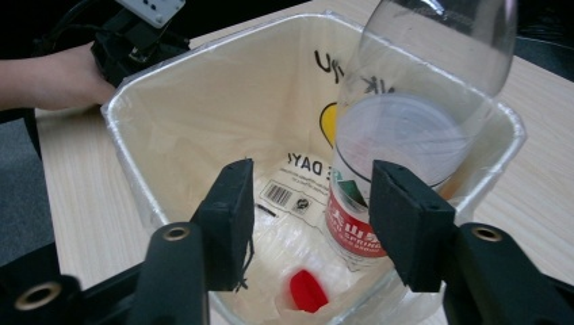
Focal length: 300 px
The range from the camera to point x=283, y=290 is 22.3 centimeters.
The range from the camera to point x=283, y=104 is 24.9 centimeters.
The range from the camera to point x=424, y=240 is 7.0 centimeters.
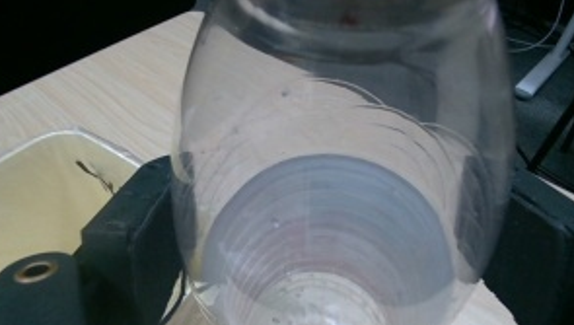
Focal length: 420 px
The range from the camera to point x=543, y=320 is 7.3 centimeters.
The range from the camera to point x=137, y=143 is 48.0 centimeters.
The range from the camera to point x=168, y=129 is 49.7 centimeters.
